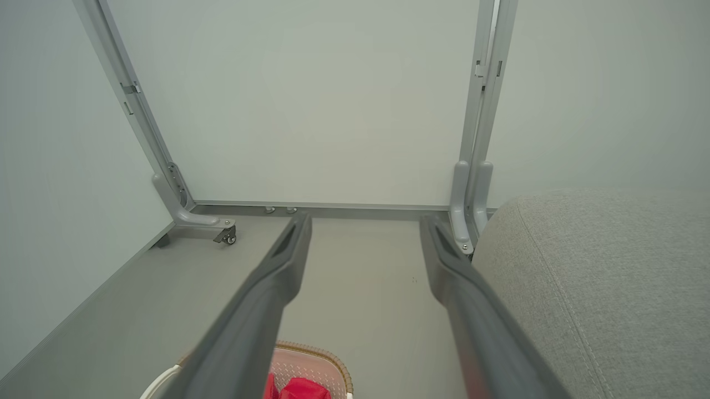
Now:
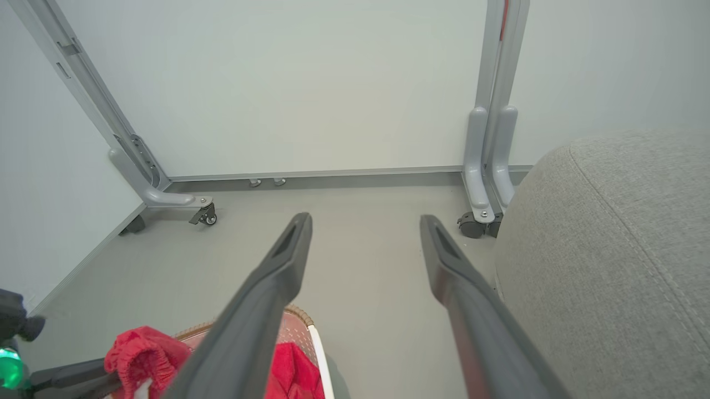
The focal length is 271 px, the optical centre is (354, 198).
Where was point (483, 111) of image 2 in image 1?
[466, 163]
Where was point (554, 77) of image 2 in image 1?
[521, 142]
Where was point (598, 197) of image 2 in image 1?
[529, 235]
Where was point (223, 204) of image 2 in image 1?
[242, 227]
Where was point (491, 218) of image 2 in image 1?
[471, 250]
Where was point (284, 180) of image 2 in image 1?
[295, 209]
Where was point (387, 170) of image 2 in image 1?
[386, 206]
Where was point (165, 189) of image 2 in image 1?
[191, 211]
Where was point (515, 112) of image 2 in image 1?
[490, 166]
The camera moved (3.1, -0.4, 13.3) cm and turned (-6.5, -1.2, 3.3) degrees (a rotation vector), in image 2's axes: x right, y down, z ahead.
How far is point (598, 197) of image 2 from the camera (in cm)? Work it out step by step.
In image 1: (529, 235)
Lens distortion: too large to triangulate
Depth ~ 24.3 cm
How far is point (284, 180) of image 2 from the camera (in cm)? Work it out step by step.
In image 1: (295, 209)
Lens distortion: small
Without the rotation = (295, 209) rotated by (6.5, 1.2, -3.3) degrees = (301, 181)
Disparity in x = 301 - 284 = 17 px
Pixels from centre = 301 - 354 = -53 px
Depth = (focal length * move right - pixels from centre * move ahead) / disparity = (271 * 3.1 - (-53) * 13.3) / 17 = (840.1 - (-704.9)) / 17 = 1545 / 17 = 90.9 cm
